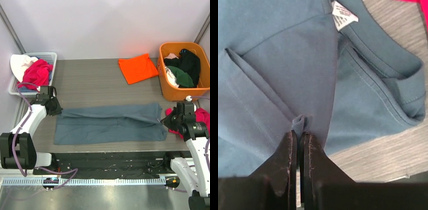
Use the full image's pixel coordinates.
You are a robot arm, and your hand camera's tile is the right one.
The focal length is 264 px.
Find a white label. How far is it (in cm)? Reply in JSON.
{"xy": [343, 15], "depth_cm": 25.2}
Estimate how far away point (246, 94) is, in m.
0.322
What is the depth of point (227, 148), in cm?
36.0
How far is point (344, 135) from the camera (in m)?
0.288
